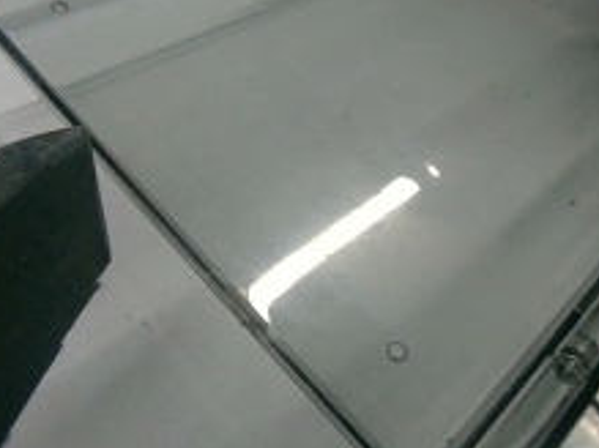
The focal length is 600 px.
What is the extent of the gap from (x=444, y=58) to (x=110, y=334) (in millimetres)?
124

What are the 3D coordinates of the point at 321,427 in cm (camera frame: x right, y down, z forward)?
(0.5, 4.0, 11.8)

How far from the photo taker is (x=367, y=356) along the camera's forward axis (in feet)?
0.41

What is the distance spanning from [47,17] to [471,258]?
0.391 ft

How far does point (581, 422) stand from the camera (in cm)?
12.8

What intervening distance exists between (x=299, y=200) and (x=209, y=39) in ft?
0.18

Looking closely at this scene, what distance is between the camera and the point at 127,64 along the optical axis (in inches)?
5.70

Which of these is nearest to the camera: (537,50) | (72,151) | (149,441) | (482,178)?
(72,151)

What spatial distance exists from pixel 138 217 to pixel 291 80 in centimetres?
5.7

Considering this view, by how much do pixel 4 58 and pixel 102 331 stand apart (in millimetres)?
71

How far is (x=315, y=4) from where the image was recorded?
0.582 feet

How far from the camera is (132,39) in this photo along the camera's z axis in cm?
15.1

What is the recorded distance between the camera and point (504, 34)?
192mm

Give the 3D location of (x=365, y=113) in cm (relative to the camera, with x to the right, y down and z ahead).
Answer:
(1.8, -3.0, 15.9)

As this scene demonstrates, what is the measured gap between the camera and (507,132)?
0.552 feet

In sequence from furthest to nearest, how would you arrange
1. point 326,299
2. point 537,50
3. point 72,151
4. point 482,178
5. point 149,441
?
point 537,50
point 482,178
point 326,299
point 149,441
point 72,151

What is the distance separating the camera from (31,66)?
13.6 centimetres

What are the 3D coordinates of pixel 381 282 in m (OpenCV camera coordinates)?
(0.019, 0.013, 0.136)

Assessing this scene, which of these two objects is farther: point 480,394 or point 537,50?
point 537,50

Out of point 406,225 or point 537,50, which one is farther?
point 537,50

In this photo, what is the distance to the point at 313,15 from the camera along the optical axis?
17.5cm

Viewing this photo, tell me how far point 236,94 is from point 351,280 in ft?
0.18
